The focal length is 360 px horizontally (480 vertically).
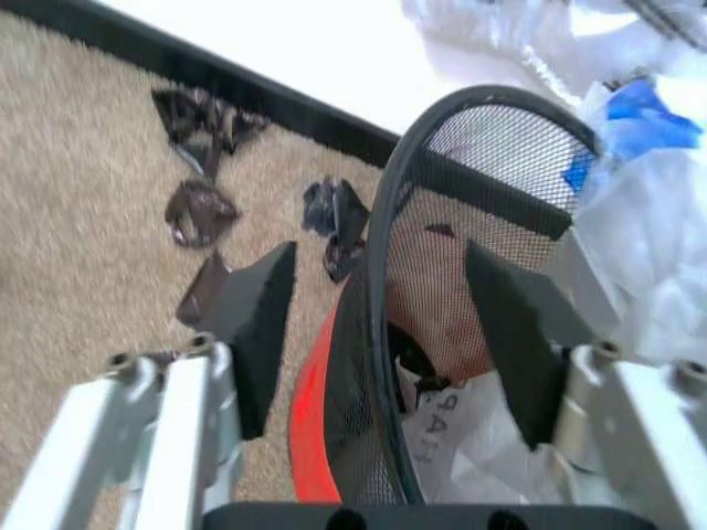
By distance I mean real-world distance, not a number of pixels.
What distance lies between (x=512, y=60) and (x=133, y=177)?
1.327 feet

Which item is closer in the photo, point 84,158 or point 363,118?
point 84,158

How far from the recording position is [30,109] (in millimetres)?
370

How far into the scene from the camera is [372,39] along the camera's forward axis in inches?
14.85

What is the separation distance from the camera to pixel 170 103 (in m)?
0.42

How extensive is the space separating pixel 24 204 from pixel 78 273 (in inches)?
2.86

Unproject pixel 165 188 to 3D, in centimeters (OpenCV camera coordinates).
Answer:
(-20.4, -6.3, 39.3)

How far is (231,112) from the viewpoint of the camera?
1.455ft

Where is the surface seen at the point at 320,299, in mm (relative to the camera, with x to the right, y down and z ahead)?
(-35, 30, 419)

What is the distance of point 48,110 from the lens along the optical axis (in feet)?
1.23

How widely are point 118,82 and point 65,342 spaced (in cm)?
22.8

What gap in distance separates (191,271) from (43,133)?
18.3 centimetres

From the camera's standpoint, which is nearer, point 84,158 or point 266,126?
point 84,158

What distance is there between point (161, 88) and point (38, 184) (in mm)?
147

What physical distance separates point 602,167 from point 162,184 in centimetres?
40.2

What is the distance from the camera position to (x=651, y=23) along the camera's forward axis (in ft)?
0.96

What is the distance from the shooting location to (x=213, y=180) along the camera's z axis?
41.1 centimetres

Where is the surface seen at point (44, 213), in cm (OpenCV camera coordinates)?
(-29.6, -3.7, 34.5)

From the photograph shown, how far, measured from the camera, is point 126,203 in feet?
1.23

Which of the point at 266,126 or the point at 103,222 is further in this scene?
the point at 266,126

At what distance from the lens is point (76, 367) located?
31.6 centimetres
